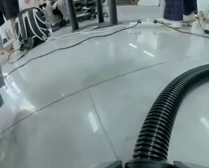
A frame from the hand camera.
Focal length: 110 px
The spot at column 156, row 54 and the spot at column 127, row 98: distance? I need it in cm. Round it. around 25 centimeters
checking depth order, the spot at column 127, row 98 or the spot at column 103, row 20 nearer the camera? the spot at column 127, row 98
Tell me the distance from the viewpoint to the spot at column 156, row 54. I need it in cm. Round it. around 37 centimeters
